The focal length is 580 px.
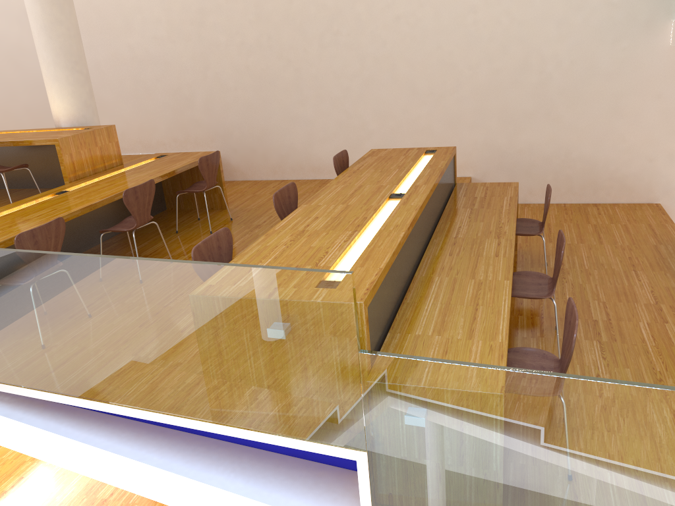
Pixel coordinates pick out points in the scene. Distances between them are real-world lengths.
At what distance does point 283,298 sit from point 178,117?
18.8 ft

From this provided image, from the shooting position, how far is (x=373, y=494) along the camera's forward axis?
240 centimetres

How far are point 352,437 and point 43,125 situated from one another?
7403 mm

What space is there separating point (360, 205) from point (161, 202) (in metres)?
3.38

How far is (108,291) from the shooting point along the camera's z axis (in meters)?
2.56

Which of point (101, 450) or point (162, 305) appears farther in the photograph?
point (101, 450)

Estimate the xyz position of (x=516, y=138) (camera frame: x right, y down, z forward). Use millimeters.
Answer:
(1913, -1222, 6248)

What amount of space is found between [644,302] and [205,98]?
5.35 meters

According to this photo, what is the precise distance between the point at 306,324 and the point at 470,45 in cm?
478

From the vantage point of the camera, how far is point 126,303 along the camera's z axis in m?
2.54

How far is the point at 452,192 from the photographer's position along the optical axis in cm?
483

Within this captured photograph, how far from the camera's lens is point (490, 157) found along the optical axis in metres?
6.40

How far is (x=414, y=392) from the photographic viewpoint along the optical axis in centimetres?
215

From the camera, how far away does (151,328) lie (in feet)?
8.34

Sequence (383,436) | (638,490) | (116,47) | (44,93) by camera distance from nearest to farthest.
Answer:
(638,490) < (383,436) < (116,47) < (44,93)

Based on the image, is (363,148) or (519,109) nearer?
(519,109)

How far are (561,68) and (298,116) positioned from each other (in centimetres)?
291

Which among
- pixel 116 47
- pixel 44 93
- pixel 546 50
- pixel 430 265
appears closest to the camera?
pixel 430 265

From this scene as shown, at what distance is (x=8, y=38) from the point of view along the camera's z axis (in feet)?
25.2

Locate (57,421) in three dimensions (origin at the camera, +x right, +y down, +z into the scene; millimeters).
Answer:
(-1478, 891, 3080)

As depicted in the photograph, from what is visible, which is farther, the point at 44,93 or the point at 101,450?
the point at 44,93

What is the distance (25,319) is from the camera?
9.32 ft

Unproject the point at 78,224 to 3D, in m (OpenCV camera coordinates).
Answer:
(-2.25, -0.25, 5.08)
